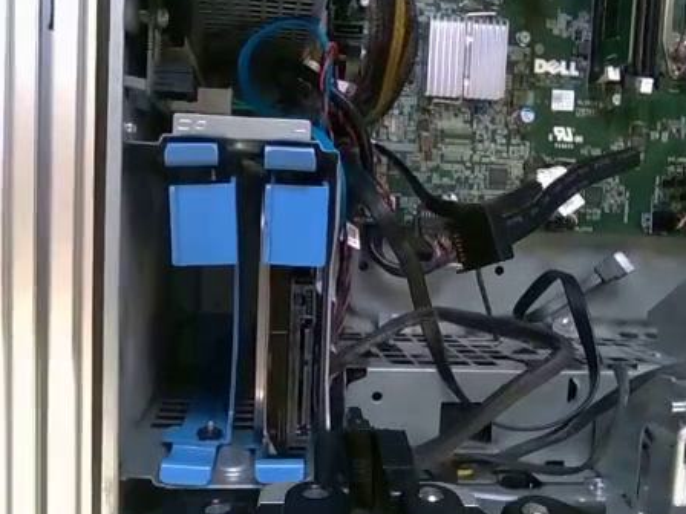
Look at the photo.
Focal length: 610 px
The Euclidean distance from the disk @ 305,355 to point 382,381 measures 6.8cm.
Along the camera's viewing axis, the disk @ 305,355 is 20.6cm out.
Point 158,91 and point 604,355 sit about 25.0cm from each other.
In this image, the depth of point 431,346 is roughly 26.2cm.
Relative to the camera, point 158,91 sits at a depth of 20.4cm.
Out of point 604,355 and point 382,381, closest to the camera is point 382,381.
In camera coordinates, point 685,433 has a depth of 21.6cm.
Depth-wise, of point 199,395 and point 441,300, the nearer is point 199,395.
